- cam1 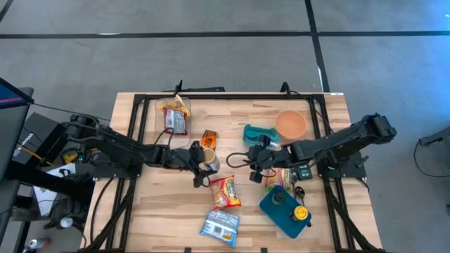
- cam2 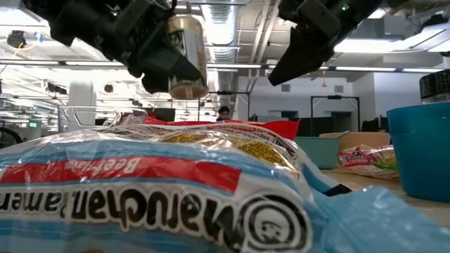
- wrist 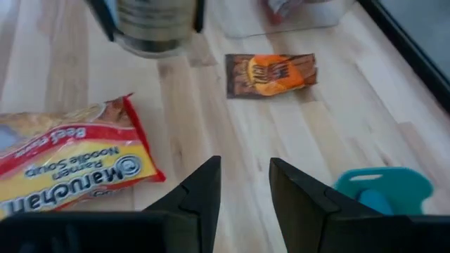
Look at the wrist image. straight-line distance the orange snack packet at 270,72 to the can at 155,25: 208 millimeters
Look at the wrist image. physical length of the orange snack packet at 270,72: 118 millimeters
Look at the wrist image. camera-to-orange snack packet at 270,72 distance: 320 millimeters
